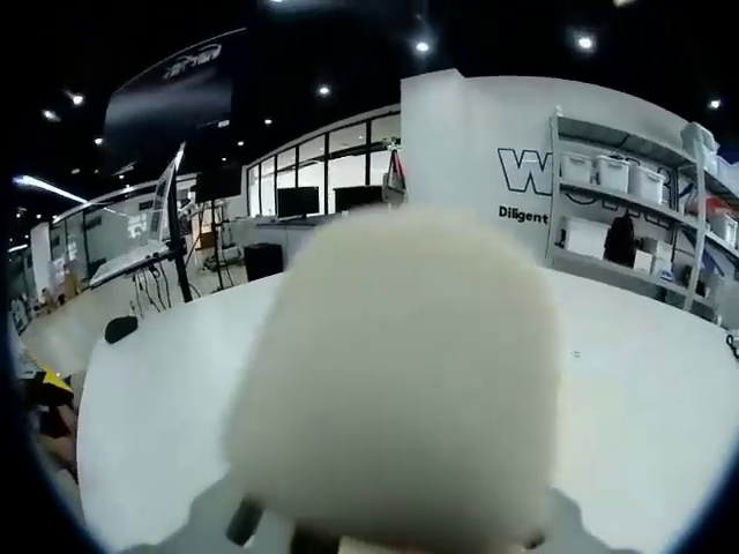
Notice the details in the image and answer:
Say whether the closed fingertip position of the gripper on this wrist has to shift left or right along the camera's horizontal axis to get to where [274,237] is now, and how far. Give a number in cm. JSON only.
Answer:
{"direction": "left", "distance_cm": 112.5}

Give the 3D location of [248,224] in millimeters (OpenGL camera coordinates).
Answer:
(-2438, 1223, -3863)

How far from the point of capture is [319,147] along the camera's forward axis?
3760 millimetres

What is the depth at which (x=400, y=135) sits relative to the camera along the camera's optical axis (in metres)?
2.93

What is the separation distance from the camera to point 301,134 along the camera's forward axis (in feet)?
12.18

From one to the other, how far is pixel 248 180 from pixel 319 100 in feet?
10.10

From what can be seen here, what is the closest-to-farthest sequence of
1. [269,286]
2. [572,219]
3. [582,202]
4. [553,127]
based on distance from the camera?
[269,286], [553,127], [572,219], [582,202]

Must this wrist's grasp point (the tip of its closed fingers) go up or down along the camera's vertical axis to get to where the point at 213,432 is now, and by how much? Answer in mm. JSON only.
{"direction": "down", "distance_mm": 79}

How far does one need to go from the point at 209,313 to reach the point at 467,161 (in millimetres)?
2504

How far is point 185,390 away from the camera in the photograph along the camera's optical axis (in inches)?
7.88

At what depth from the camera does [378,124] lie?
9.960 feet

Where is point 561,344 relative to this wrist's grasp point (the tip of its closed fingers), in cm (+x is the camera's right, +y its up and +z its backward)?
(25.1, -2.3, -15.0)

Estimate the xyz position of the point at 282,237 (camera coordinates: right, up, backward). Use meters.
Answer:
(-0.984, 0.534, -2.223)

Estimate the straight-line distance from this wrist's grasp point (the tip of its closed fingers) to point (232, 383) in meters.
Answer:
0.22

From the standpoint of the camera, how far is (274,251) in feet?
7.34

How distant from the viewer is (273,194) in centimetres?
476.1

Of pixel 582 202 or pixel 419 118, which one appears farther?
pixel 419 118

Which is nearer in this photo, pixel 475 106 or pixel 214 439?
pixel 214 439

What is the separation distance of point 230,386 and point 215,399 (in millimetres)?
28

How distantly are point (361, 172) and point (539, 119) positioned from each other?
265.7 centimetres

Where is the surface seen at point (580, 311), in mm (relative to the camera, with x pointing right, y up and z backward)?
(442, -44, -408)

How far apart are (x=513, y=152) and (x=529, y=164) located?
196mm

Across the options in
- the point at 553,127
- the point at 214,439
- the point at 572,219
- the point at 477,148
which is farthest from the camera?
the point at 477,148

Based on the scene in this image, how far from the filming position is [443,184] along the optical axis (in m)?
2.31

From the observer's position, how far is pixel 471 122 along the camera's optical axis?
192.8 cm

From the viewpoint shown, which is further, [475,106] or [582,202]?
[475,106]

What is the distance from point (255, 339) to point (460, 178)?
96.79 inches
